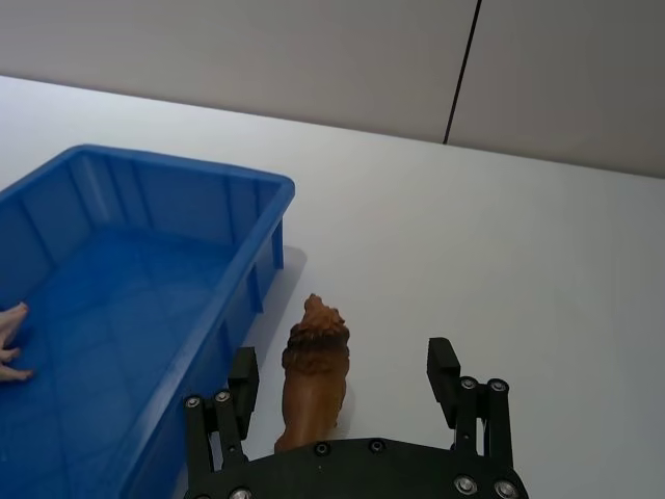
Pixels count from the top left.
[INFO] lens-to-point at (73, 177) distance: 306 mm
[INFO] more distant of the point at (232, 294) / the point at (248, 74): The point at (248, 74)
[INFO] straight-line distance the point at (528, 414) to the point at (232, 294): 189 mm
